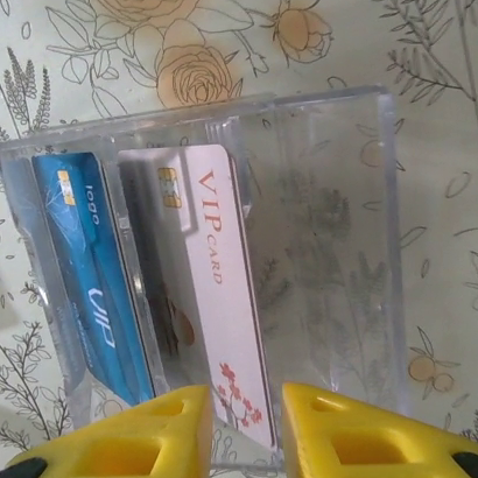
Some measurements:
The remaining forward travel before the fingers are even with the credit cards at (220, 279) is 0.04 m.
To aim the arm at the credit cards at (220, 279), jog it 0.01 m left and 0.01 m up.
